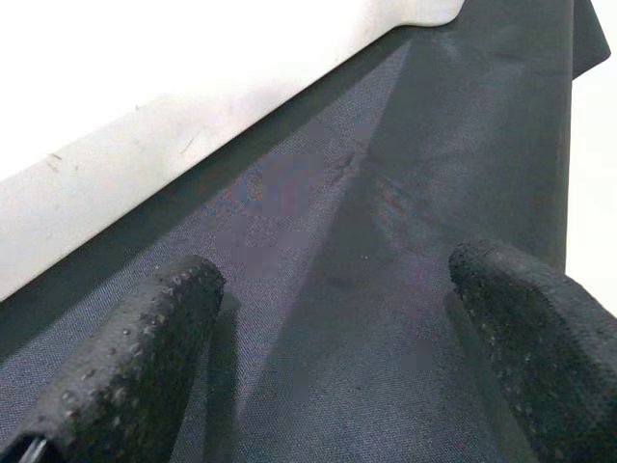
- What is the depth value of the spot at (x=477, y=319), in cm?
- about 9.2 centimetres
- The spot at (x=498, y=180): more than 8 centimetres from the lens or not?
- yes
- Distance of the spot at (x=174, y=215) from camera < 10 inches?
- yes
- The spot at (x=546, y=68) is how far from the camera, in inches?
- about 8.7 inches
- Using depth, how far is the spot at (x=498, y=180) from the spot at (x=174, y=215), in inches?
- about 5.2 inches
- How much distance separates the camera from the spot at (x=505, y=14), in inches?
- about 9.9 inches
